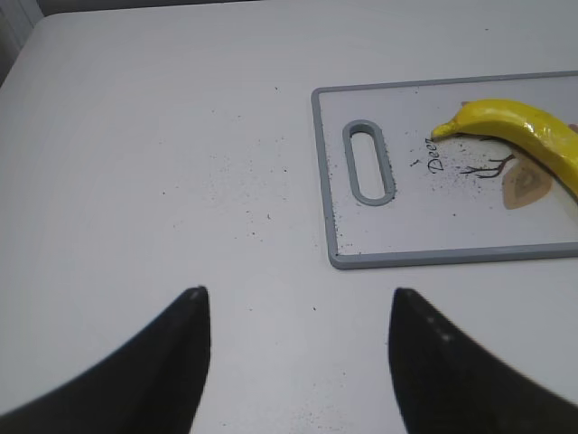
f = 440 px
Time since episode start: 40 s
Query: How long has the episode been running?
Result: 40 s
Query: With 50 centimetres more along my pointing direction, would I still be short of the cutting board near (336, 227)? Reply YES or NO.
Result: NO.
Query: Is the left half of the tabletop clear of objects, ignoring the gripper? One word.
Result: Yes
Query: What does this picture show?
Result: A banana on a grey-edged board on a pale table, seen from above with two dark gripper fingers in front.
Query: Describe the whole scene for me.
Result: A light-coloured table fills most of the view, with a grey-rimmed board towards the upper right. A yellow banana lies on the board near a brown mark and some dark squiggles. Two dark, blurry gripper fingers reach in from the bottom edge.
